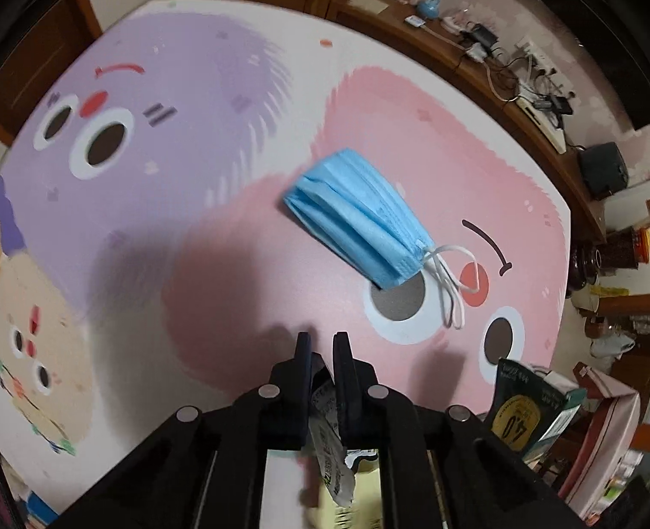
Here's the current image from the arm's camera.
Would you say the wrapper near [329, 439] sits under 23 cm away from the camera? Yes.
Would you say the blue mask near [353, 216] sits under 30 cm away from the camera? Yes.
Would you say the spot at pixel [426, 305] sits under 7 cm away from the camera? No.
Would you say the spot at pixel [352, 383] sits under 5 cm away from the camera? No.
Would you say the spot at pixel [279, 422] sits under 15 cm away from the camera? Yes.
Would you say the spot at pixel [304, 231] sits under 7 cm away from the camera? No.
